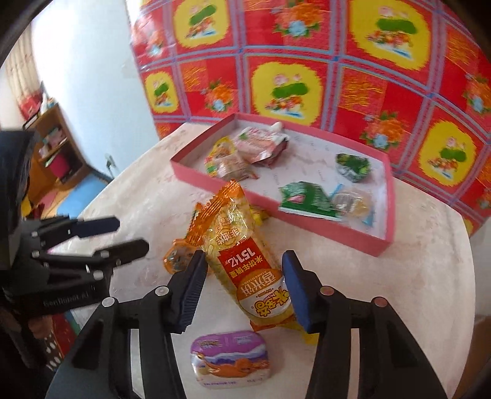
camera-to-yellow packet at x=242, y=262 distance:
4 in
